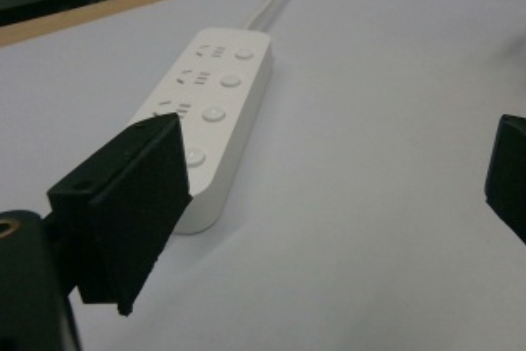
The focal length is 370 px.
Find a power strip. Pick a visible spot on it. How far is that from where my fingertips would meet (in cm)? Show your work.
Where the fingertips would meet: pixel (343, 156), depth ~ 11.2 cm
Power strip: pixel (210, 88), depth ~ 26.7 cm
Ahead = object depth - fingertip depth = 26.7 - 11.2 = 15.5 cm
Right of the fingertips ~ -8.3 cm
Down from the fingertips ~ -4.7 cm
Distance = sqrt(ahead**2 + right**2 + down**2) = sqrt(15.5**2 + (-8.3)**2 + (-4.7)**2) = 18.2 cm
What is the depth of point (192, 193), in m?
0.19
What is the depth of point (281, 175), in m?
0.25
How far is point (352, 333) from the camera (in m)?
0.17
